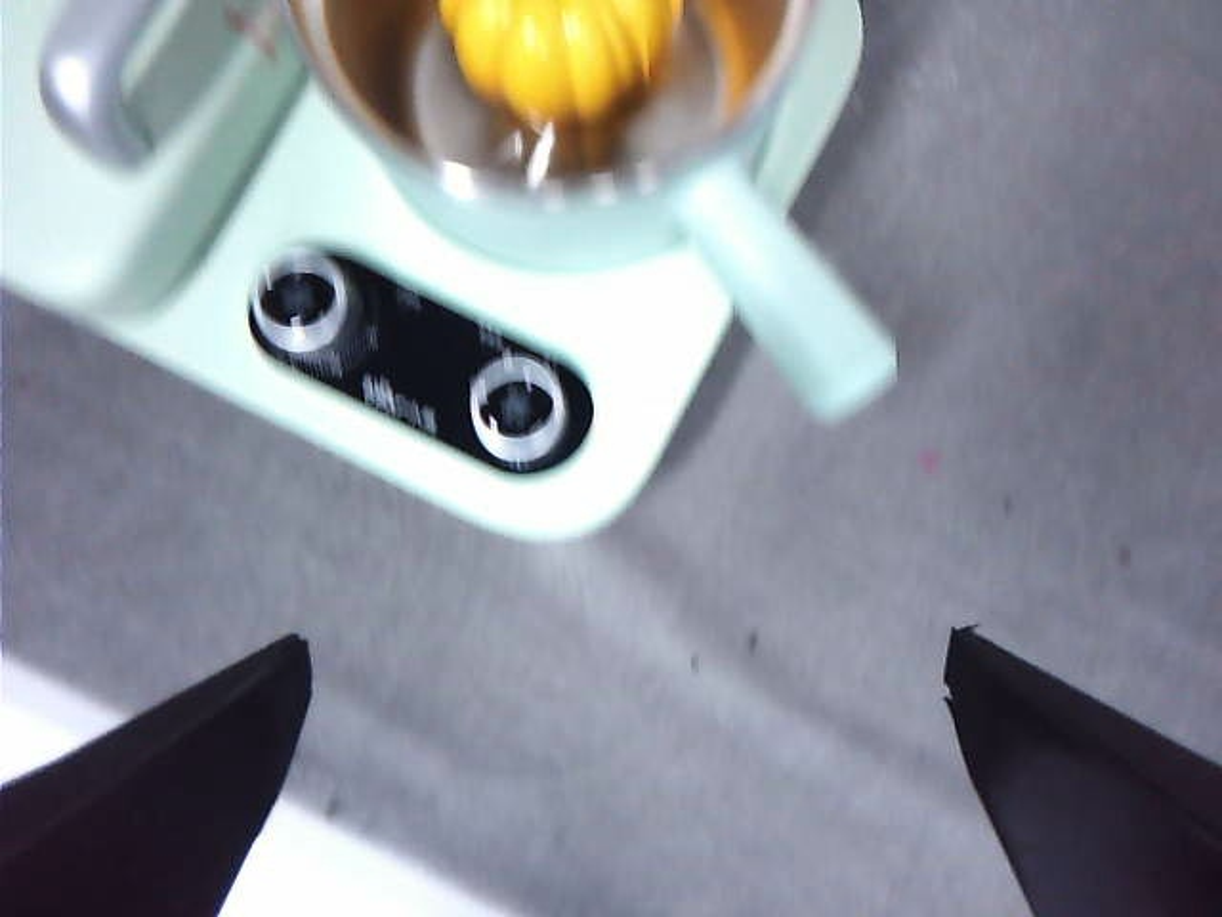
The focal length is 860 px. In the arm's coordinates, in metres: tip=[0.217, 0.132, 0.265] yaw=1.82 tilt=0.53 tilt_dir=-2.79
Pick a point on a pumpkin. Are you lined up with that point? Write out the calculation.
Pumpkin: at (558, 54)
Spot straight below the gripper: (657, 615)
Gap right in the image: about -0.032 m
Gap up in the image: about 0.182 m
Image right, in the arm's axes = (cos(yaw), sin(yaw)) = (cos(1.82), sin(1.82)) = (-0.247, 0.969)
Image up, in the arm's axes = (-sin(yaw), cos(yaw)) = (-0.969, -0.247)
Move = gap right * image right + gap up * image up = -0.032 * (-0.247, 0.969) + 0.182 * (-0.969, -0.247) = (-0.168, -0.076) m
New position = tip + move = (0.217, 0.132) + (-0.168, -0.076) = (0.049, 0.056) m
Distance to move = sqrt((-0.168)^2 + (-0.076)^2) = 0.184 m
Lined up (within 0.02 m)? 0.184 >= 0.02, so no
